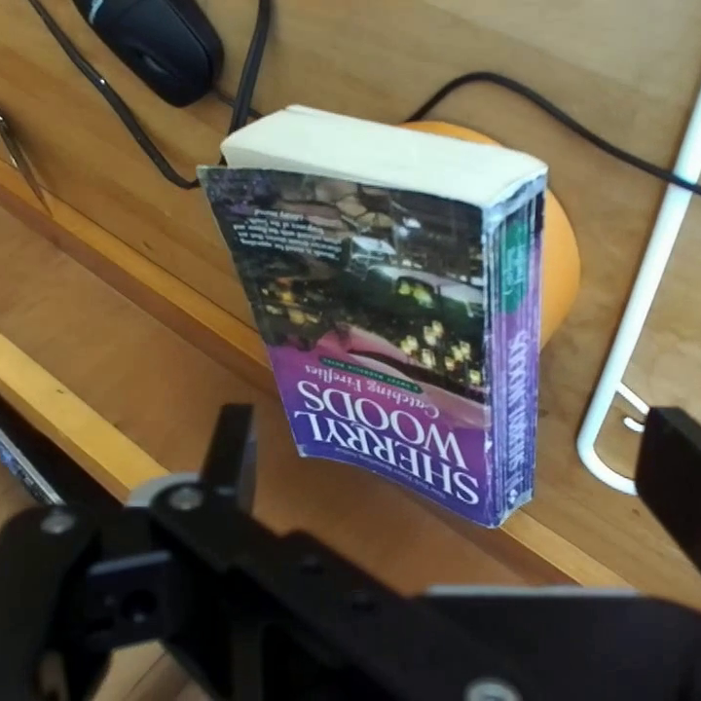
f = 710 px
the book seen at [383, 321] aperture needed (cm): 11.3
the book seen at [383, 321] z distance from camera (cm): 25.6
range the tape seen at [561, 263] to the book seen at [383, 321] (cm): 7.8
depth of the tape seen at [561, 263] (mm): 276
